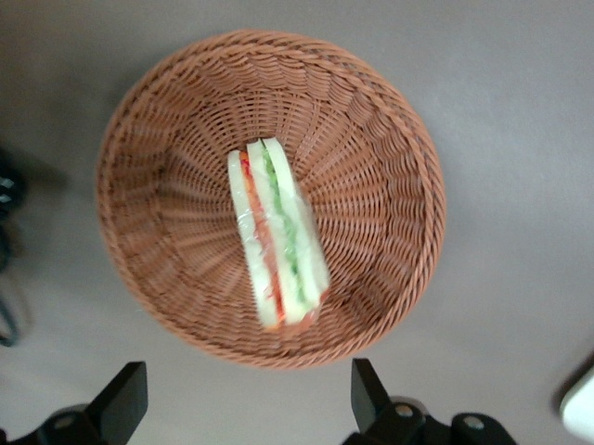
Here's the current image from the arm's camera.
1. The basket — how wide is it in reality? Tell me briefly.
Looks like 28.4 centimeters.
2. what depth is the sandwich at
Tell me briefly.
Somewhere near 26.1 centimeters.
